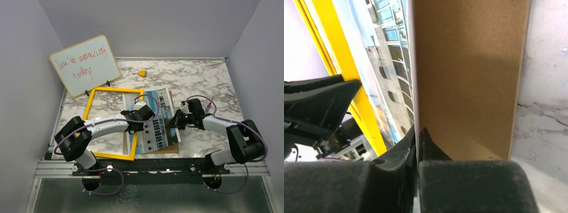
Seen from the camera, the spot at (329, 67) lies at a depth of 0.522 m.
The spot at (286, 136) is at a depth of 0.200 m.
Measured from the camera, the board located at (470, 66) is 0.112 m away.
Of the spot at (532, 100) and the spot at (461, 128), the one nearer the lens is the spot at (532, 100).
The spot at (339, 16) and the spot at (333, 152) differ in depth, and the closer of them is the spot at (339, 16).
